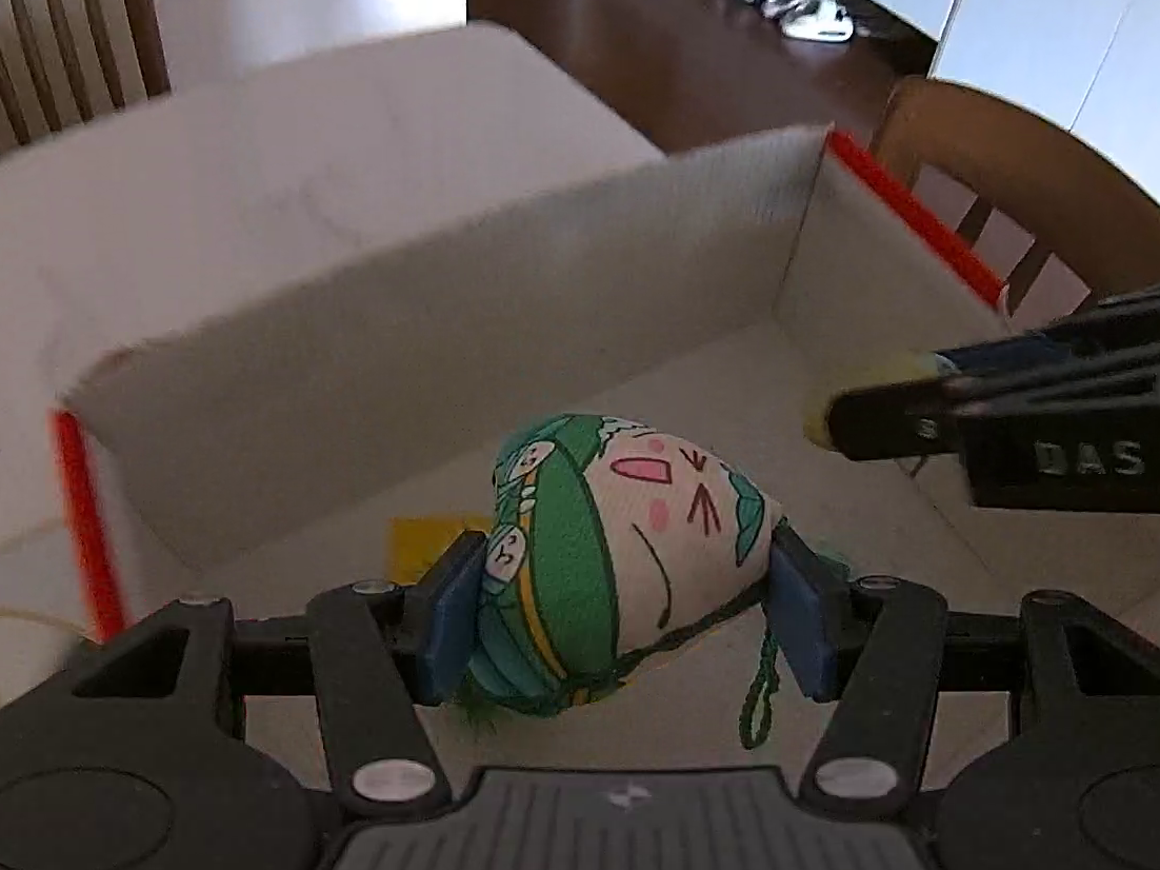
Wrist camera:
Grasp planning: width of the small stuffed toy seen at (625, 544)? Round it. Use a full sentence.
For the small stuffed toy seen at (625, 544), the width is 5 cm.
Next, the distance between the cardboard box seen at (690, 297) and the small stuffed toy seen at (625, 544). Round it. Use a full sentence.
Taking depth into account, the cardboard box seen at (690, 297) and the small stuffed toy seen at (625, 544) are 20 cm apart.
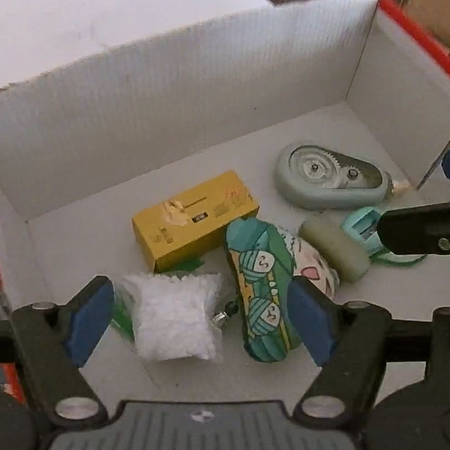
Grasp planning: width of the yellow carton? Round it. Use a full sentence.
For the yellow carton, the width is 4 cm.
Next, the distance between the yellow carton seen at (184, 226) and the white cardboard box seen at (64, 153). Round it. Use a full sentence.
Taking depth into account, the yellow carton seen at (184, 226) and the white cardboard box seen at (64, 153) are 8 cm apart.
